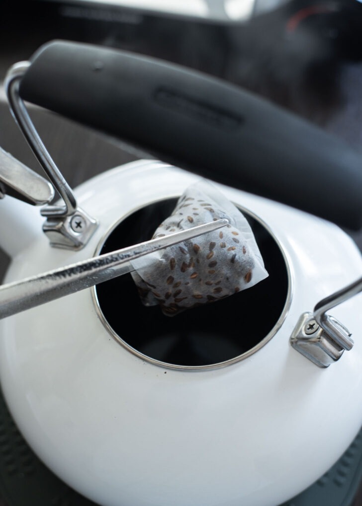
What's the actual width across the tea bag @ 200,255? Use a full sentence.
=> The physical width of the tea bag @ 200,255 comes out to 5.7cm.
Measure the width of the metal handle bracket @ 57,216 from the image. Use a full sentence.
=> In reality, the metal handle bracket @ 57,216 is 2.9cm wide.
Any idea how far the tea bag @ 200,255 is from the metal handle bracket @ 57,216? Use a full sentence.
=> distance from the tea bag @ 200,255 to the metal handle bracket @ 57,216 is roughly 6.9cm
